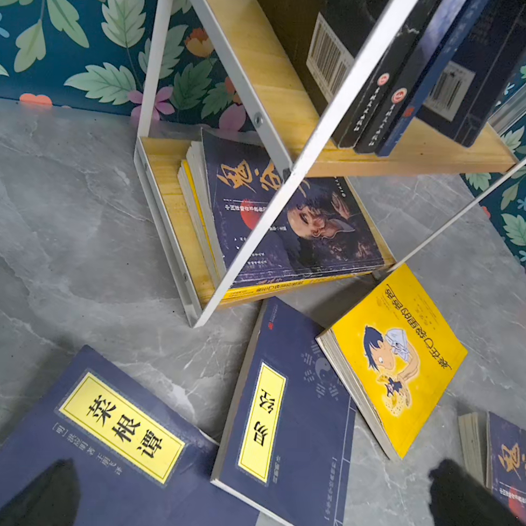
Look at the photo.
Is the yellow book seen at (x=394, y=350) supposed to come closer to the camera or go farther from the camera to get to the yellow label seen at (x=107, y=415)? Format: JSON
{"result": "closer"}
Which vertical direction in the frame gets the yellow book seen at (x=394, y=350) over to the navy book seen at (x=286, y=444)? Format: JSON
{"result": "down"}
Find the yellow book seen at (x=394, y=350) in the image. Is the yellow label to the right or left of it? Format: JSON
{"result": "left"}
